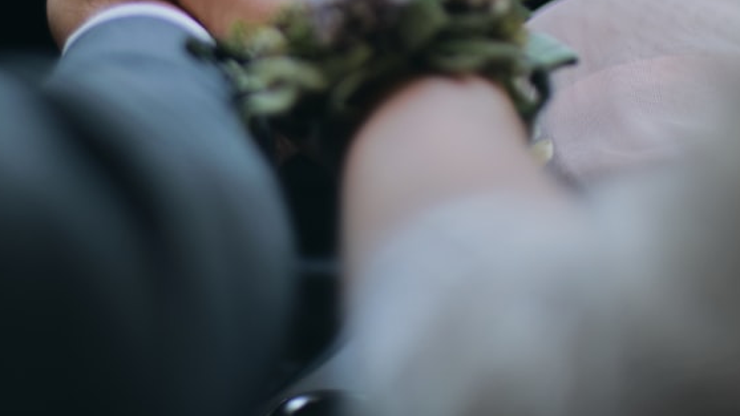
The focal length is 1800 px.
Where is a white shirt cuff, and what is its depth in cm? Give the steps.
Position in the image: (142, 12)
Opposite edges: (68, 36), (205, 27)
Size in pixels = √((205 - 68)² + (36 - 27)²) = 137 px
True size ≈ 6.2 cm
Distance from the camera = focal length × true size / size in pixels = 1800 × 6.2 / 137 = 81.5 cm
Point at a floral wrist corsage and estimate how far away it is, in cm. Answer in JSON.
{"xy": [391, 39], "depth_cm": 69.3}
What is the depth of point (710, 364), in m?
0.547
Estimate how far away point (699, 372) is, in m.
0.548
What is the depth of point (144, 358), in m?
0.573
